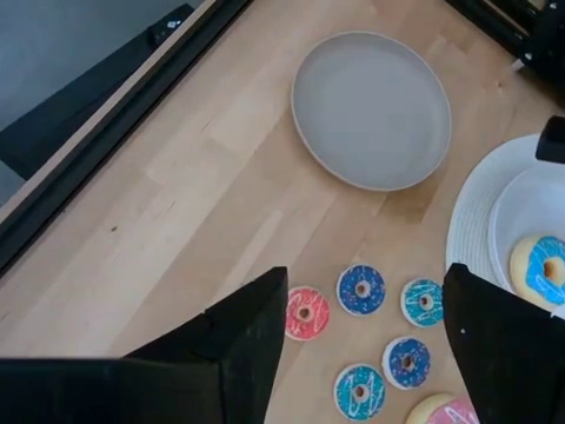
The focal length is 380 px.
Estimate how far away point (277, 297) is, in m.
0.085
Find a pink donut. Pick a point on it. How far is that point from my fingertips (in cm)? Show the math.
Where the fingertips would meet: at (368, 283), depth ≈ 11.0 cm
Pink donut: at (307, 313), depth ≈ 35.6 cm
Forward = object depth - fingertip depth = 35.6 - 11.0 = 24.6 cm
Right of the fingertips ≈ -3.4 cm
Down from the fingertips ≈ 7.1 cm
Straight-line distance = √(forward² + right² + down²) = √(24.6² + (-3.4)² + 7.1²) = 25.8 cm
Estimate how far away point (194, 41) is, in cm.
38.0
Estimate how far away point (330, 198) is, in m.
0.398
